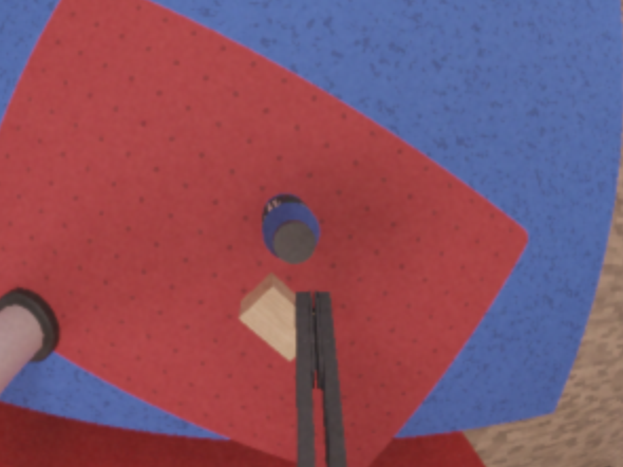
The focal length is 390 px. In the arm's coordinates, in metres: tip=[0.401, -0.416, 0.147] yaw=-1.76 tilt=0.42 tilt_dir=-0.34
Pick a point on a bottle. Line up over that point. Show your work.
Bottle: at (292, 233)
Where the gripper would land: (289, 232)
Offset right in the picture: about 0.002 m
Offset up in the picture: about -0.001 m
Picture right, in the arm's axes = (cos(yaw), sin(yaw)) = (cos(-1.76), sin(-1.76)) = (-0.188, -0.982)
Picture up, in the arm's axes = (-sin(yaw), cos(yaw)) = (0.982, -0.188)
Move = offset right * picture right + offset up * picture up = 0.002 * (-0.188, -0.982) + (-0.001) * (0.982, -0.188) = (-0.001, -0.002) m
New position = tip + move = (0.401, -0.416) + (-0.001, -0.002) = (0.400, -0.418) m
Length of the move = sqrt((-0.001)^2 + (-0.002)^2) = 0.002 m
Lined up already (within 0.02 m)? 0.002 < 0.02, so yes
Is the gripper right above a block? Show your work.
Block: at (271, 313)
Where the gripper would land: (289, 232)
Offset right in the picture: about -0.011 m
Offset up in the picture: about -0.092 m
Picture right, in the arm's axes = (cos(yaw), sin(yaw)) = (cos(-1.76), sin(-1.76)) = (-0.188, -0.982)
Picture up, in the arm's axes = (-sin(yaw), cos(yaw)) = (0.982, -0.188)
Move = offset right * picture right + offset up * picture up = -0.011 * (-0.188, -0.982) + (-0.092) * (0.982, -0.188) = (-0.088, 0.028) m
New position = tip + move = (0.401, -0.416) + (-0.088, 0.028) = (0.313, -0.388) m
Length of the move = sqrt((-0.088)^2 + 0.028^2) = 0.092 m
Lined up (within 0.02 m)? 0.092 >= 0.02, so no
